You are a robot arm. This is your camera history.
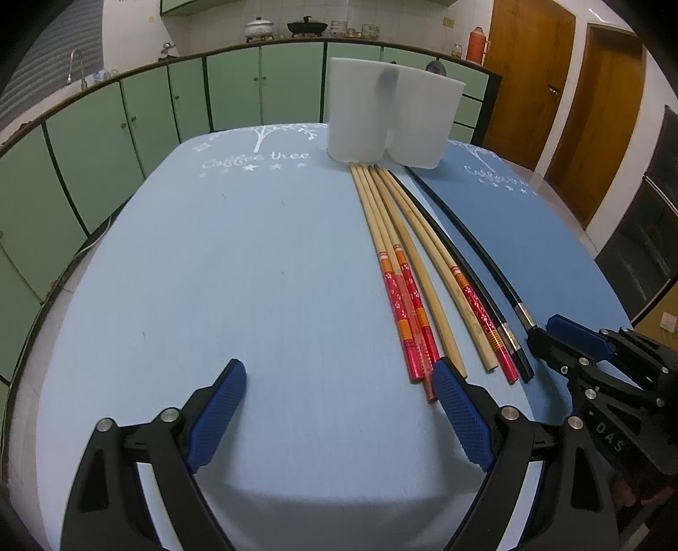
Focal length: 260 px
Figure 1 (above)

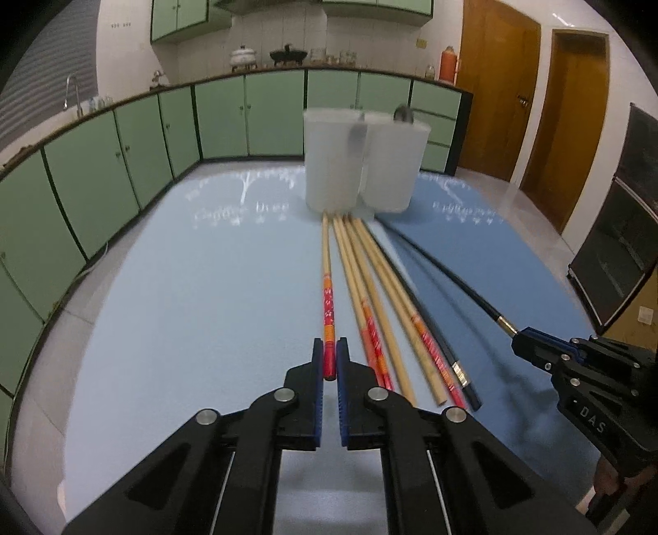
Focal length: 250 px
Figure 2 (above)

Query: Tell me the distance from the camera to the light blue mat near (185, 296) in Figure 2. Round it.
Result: About 21 cm.
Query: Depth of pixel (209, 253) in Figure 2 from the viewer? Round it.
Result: About 25 cm.
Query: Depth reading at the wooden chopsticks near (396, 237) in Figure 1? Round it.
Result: About 18 cm.
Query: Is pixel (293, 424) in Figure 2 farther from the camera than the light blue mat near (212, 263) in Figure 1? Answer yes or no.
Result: No.
